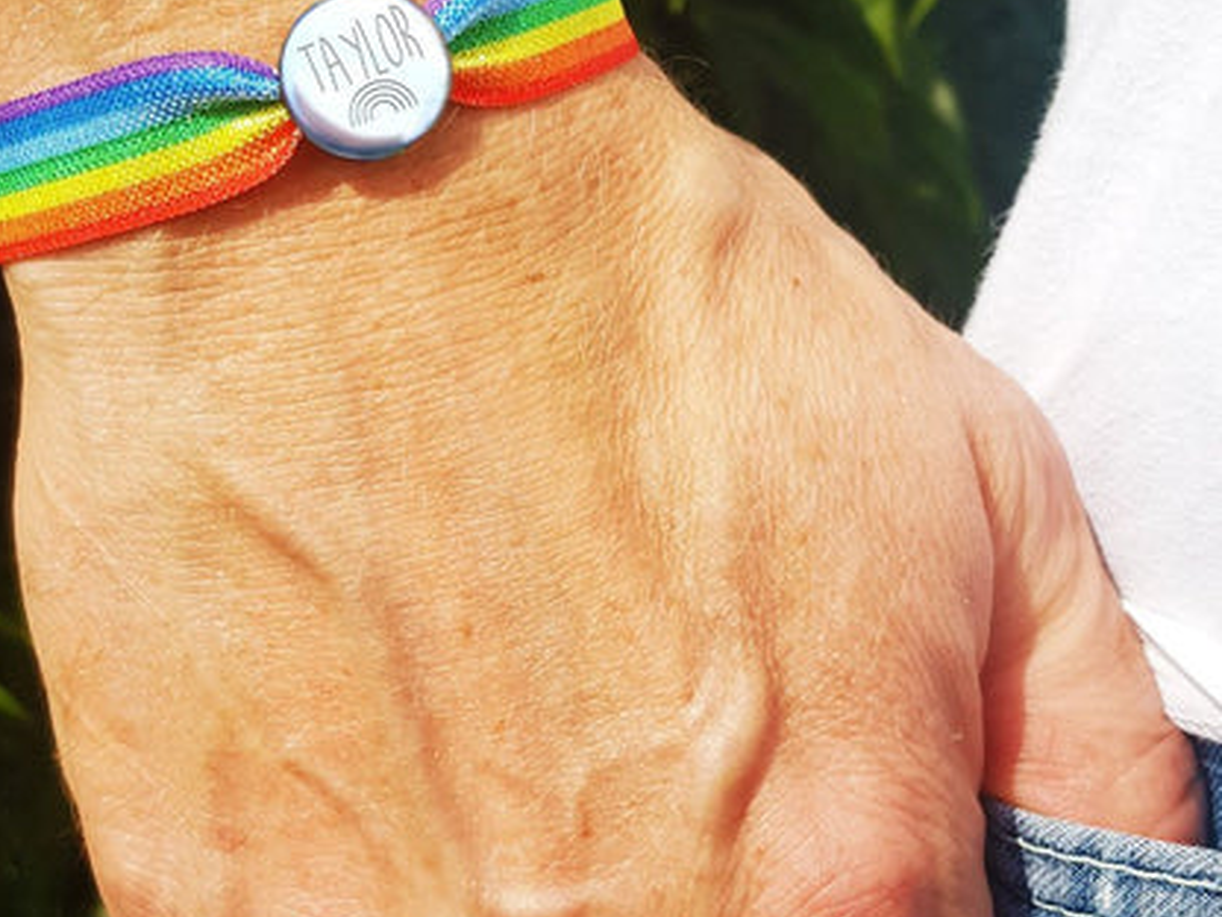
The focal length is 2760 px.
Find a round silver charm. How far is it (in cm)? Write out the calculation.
Position in the image: (365, 74)
Edges: (283, 92), (450, 57)
Apparent size = √((450 − 283)² + (92 − 57)²) = 171 px
True size ≈ 1.6 cm
Depth = focal length × true size / apparent size = 2760 × 1.6 / 171 = 25.8 cm
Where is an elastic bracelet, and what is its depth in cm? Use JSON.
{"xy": [312, 92], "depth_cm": 25.4}
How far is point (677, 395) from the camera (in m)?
0.264
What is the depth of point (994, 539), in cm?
27.3
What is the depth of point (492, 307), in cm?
26.1
